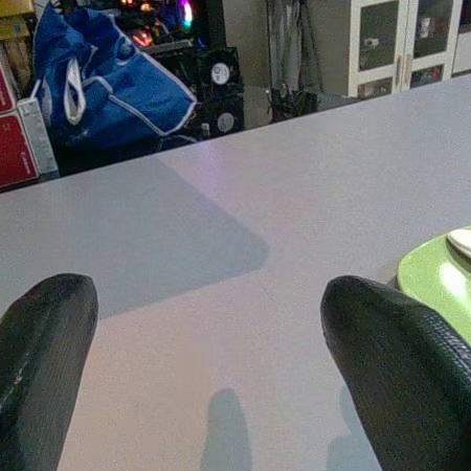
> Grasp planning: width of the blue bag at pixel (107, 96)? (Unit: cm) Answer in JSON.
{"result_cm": 28.3}
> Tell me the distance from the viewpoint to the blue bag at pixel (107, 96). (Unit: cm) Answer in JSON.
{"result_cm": 72.2}
